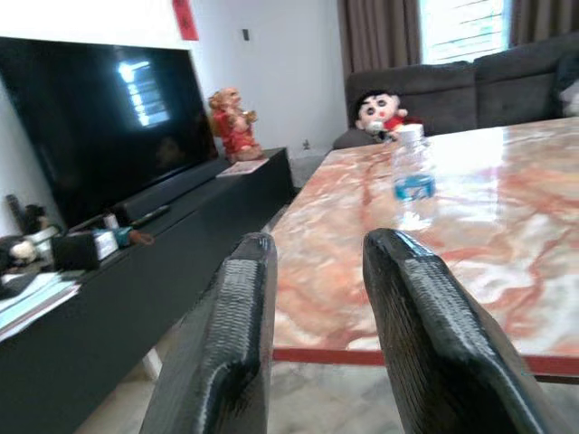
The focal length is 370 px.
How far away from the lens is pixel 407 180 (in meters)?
0.471

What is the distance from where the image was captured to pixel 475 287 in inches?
13.91

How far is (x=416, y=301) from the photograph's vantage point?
63 millimetres

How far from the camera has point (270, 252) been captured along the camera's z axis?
84mm

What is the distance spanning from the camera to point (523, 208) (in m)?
0.491

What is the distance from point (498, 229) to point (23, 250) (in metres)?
1.238

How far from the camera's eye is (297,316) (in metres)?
0.369

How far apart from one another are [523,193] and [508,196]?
2.0 centimetres

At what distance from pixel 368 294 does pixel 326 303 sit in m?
0.286

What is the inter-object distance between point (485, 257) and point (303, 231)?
260 mm

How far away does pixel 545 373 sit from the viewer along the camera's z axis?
270 millimetres

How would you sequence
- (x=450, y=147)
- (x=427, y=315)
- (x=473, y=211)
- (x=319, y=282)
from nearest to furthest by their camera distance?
(x=427, y=315) → (x=319, y=282) → (x=473, y=211) → (x=450, y=147)

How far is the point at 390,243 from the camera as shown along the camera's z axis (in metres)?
0.082

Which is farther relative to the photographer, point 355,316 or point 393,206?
point 393,206

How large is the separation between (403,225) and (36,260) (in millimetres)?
1133

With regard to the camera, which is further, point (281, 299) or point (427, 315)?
point (281, 299)

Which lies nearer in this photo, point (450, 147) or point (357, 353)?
point (357, 353)

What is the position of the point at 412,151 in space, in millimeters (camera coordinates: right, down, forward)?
(150, -81, 463)

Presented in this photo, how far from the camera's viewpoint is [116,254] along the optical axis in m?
1.060

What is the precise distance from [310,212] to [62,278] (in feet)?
2.146

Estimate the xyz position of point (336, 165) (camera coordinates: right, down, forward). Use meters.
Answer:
(0.109, -0.129, 0.937)

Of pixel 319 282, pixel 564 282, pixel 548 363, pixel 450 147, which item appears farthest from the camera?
pixel 450 147

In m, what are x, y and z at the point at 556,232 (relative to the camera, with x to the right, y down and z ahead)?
(0.302, 0.020, 0.419)
